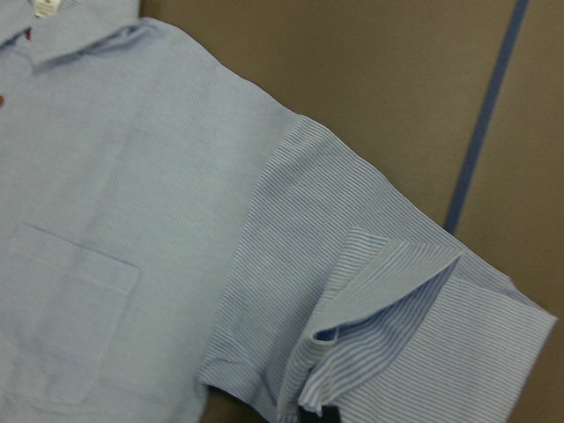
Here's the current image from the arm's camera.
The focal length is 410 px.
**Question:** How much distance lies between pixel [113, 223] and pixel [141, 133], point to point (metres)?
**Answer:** ~0.081 m.

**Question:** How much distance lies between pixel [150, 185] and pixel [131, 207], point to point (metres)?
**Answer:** ~0.023 m.

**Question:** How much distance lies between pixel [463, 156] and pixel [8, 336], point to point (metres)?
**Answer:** ~0.391 m.

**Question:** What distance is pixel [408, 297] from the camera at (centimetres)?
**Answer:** ~22.2 cm.

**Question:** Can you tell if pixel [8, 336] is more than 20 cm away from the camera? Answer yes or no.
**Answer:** Yes.

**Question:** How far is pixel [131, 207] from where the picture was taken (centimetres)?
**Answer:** ~33.7 cm.

